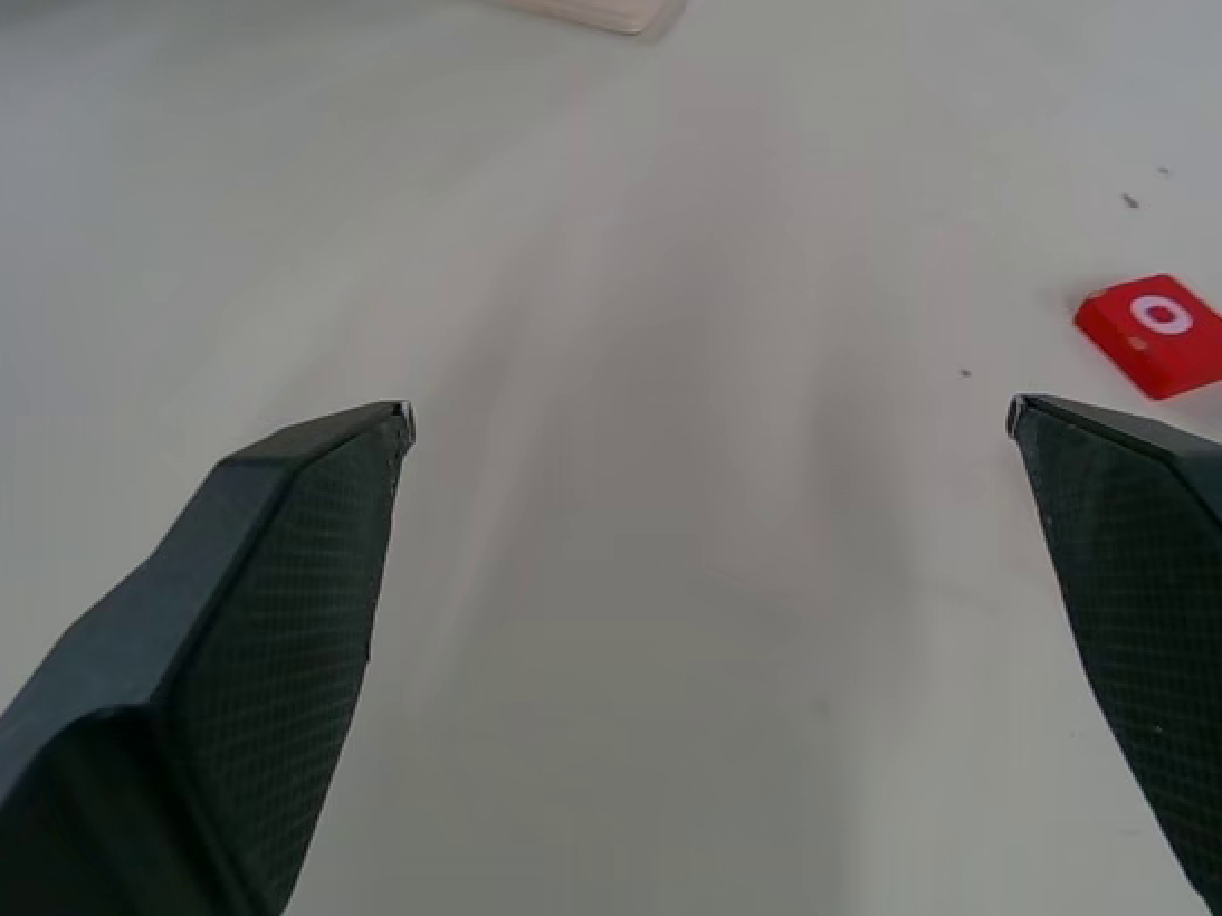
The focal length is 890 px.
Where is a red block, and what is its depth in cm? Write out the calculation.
Pixel: (1160, 334)
Endpoints: (1115, 287), (1212, 383)
Apparent size = sqrt((1212 - 1115)^2 + (383 - 287)^2) = 136 px
Real size: about 3.2 cm
Distance = focal length * real size / apparent size = 890 * 3.2 / 136 = 20.9 cm
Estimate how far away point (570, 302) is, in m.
0.209
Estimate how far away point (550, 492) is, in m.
0.173
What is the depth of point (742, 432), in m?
0.189
